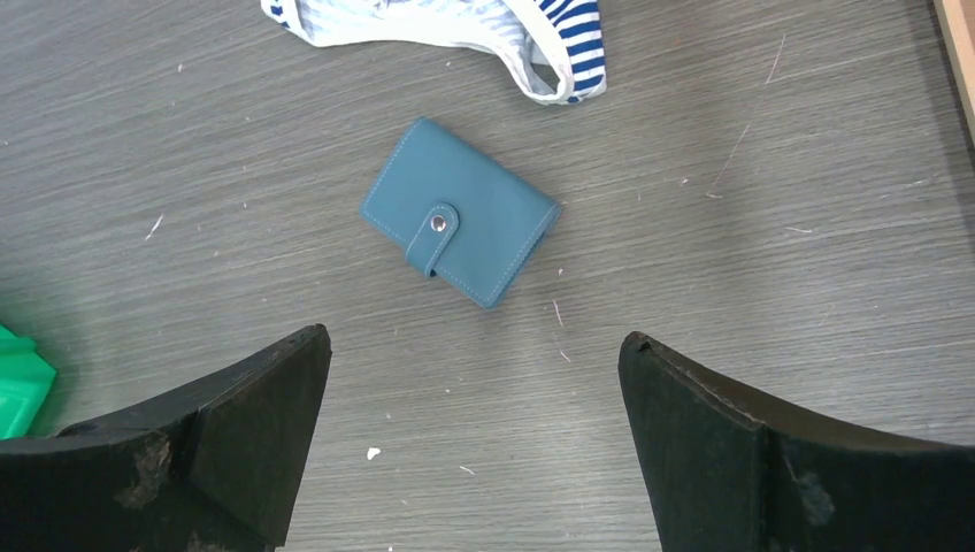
Robot gripper question: is the blue-and-white striped cloth at (460, 23) more than 110 millimeters from the fingertips in a straight line?
A. Yes B. No

A

Is the Euclidean distance from the gripper fingertips to the small slate-blue soft card holder at (460, 213) greater than 100 millimeters?
A. Yes B. No

A

